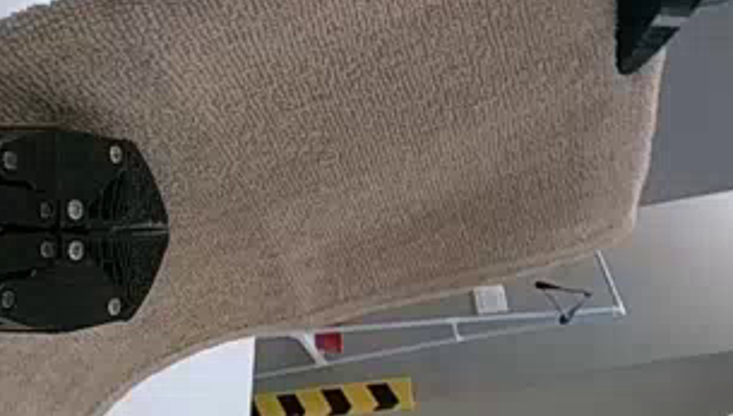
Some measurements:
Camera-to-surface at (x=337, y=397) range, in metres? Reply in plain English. The depth of the surface at (x=337, y=397) is 2.05 meters.
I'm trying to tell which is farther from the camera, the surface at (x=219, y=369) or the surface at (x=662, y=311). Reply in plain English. Given the surface at (x=219, y=369) and the surface at (x=662, y=311), the farther one from the lens is the surface at (x=662, y=311).
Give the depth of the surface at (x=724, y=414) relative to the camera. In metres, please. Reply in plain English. As far as I can tell, the surface at (x=724, y=414) is 2.35 meters from the camera.
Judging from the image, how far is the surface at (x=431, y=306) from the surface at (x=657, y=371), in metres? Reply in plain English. The surface at (x=431, y=306) and the surface at (x=657, y=371) are 0.86 meters apart.
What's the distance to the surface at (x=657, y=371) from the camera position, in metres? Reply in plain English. Measured from the camera, the surface at (x=657, y=371) is 1.93 meters away.
